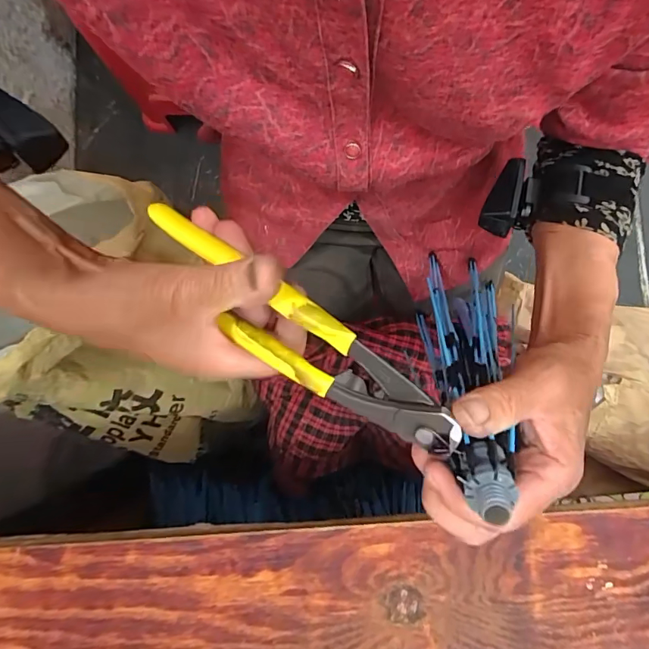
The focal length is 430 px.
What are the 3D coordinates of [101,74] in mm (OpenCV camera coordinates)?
(-596, -697, 1210)

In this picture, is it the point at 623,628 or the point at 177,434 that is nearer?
the point at 623,628

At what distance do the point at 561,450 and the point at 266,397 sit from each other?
413 mm

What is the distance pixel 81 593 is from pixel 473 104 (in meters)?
0.438

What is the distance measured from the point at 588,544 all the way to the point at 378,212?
13.25 inches

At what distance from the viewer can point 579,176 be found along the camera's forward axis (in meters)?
0.297

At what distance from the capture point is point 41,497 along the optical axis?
1.008 metres

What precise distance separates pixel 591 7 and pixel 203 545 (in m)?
0.414

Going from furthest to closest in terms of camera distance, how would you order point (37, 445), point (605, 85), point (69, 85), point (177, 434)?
point (69, 85), point (37, 445), point (177, 434), point (605, 85)

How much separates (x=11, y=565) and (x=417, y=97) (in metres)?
0.438

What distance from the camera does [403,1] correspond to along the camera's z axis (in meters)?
0.168

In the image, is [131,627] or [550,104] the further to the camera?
[131,627]

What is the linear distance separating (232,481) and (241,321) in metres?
0.765

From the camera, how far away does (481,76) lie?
21.5cm

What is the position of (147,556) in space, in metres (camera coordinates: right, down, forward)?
(-0.124, 0.167, 0.356)

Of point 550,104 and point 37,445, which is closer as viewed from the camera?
point 550,104

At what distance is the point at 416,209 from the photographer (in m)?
0.430

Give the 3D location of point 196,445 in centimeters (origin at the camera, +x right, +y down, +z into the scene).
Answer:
(-23.3, 22.5, 89.8)

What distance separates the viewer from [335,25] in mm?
192

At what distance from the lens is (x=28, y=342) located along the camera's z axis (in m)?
0.462

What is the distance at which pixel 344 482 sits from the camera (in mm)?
808

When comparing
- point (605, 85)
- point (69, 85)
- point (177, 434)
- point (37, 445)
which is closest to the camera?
point (605, 85)

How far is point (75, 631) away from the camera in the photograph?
363mm
